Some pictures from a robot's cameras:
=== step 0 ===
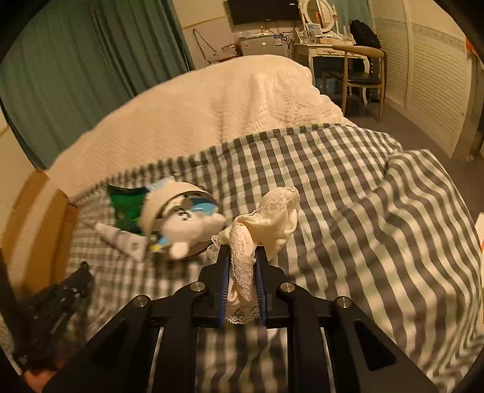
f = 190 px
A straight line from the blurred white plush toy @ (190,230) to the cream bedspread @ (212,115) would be 244 millimetres long.
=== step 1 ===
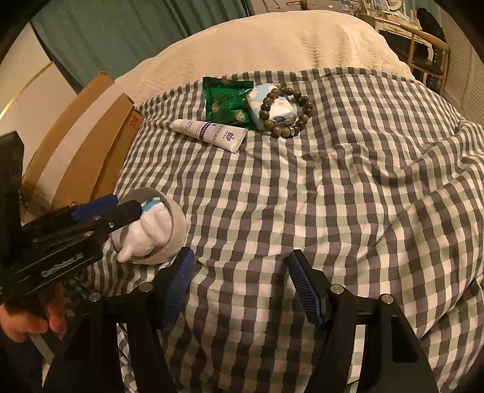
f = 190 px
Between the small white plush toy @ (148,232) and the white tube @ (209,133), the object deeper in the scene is the white tube.
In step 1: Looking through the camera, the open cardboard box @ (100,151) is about 204 millimetres away.
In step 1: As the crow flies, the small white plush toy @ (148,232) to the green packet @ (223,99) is 167 millimetres.
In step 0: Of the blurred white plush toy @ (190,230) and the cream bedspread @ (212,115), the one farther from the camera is the cream bedspread.
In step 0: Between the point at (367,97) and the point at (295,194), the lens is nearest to the point at (295,194).
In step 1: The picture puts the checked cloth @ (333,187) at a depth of 147 millimetres.
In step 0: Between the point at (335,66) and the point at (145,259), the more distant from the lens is the point at (335,66).
